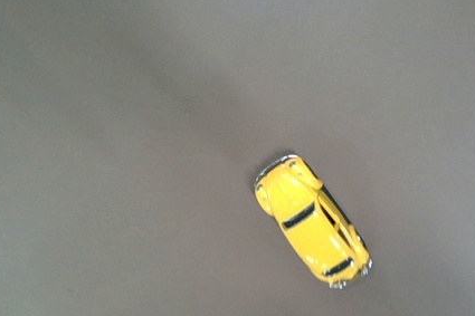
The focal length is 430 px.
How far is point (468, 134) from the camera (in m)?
0.32
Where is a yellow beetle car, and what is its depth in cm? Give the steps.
Pixel: (314, 222)
Opposite edges: (269, 166), (355, 277)
Size in the image = √((355 - 269)² + (277 - 166)²) = 140 px
Physical size ≈ 10.9 cm
Depth = focal length · physical size / size in the image = 430 · 10.9 / 140 = 33.5 cm
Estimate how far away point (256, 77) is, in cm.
31.9
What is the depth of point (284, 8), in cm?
30.3
